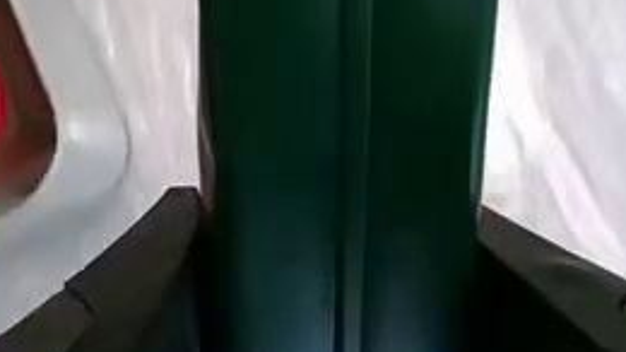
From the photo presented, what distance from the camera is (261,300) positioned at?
0.085 m

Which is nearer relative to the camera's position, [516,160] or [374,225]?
[374,225]

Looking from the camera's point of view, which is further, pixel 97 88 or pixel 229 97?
pixel 97 88

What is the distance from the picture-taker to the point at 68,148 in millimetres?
211

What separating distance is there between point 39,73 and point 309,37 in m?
0.159

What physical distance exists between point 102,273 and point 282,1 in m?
0.033

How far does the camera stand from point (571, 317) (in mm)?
73

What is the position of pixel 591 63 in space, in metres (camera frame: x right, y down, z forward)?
(0.097, -0.040, 0.282)

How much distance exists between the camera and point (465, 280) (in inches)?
3.50

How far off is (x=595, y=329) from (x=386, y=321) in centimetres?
2.3

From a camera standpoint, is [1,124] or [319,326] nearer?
[319,326]

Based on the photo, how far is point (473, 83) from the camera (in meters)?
0.080

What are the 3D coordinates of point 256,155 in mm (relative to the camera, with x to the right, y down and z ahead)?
(-6, -2, 79)

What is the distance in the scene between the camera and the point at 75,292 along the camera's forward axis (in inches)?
2.95

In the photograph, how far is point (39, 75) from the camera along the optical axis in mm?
215

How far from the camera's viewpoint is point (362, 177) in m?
0.082

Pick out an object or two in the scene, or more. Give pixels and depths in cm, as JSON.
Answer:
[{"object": "dark tin", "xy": [347, 15], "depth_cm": 7.5}]
